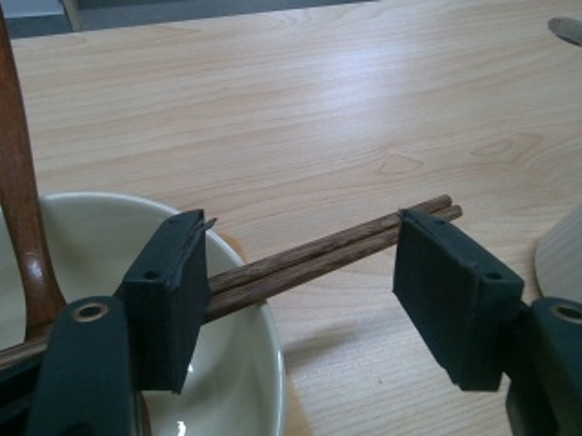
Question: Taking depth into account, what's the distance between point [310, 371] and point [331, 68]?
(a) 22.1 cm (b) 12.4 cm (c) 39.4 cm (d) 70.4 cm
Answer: (a) 22.1 cm

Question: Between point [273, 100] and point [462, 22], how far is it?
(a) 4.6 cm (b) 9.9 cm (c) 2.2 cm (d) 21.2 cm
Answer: (d) 21.2 cm

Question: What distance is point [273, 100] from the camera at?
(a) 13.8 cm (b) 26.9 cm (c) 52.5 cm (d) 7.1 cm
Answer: (b) 26.9 cm

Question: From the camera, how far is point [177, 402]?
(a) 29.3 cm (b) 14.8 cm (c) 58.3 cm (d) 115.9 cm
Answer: (b) 14.8 cm

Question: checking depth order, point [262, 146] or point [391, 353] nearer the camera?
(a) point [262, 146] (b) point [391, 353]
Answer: (b) point [391, 353]

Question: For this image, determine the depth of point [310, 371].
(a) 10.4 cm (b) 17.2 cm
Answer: (b) 17.2 cm

